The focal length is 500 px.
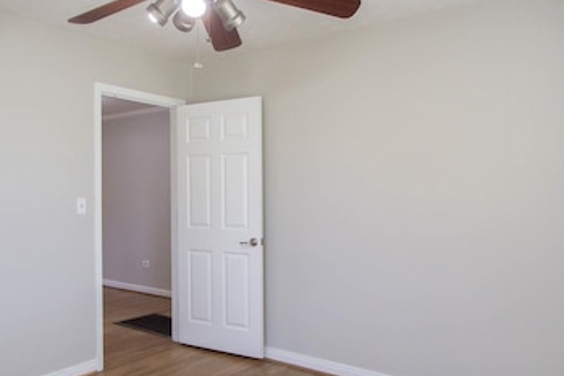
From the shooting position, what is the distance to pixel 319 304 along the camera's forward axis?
3771 millimetres

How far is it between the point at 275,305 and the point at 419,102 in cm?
187

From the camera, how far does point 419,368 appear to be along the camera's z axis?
3351 mm

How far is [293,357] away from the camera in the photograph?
387cm

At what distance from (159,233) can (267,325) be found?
2.76 m

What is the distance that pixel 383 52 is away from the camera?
3.49 metres

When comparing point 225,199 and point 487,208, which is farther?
point 225,199

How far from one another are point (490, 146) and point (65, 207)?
9.23ft

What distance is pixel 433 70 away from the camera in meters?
3.30

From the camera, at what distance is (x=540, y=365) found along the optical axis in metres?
2.98

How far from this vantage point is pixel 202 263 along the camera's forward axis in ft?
13.7

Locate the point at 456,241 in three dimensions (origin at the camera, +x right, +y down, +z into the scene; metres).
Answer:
(1.07, 0.34, 3.23)

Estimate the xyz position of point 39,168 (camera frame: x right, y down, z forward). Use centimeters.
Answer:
(-164, -13, 327)

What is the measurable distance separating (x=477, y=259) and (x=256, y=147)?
5.79ft

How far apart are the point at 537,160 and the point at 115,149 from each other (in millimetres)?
5359

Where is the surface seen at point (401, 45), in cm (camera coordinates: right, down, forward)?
(77, -93, 342)

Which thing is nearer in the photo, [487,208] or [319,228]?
[487,208]

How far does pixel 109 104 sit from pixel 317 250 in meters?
3.64

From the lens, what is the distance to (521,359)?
304cm

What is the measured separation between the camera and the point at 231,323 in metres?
4.03

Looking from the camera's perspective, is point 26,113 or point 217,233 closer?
point 26,113
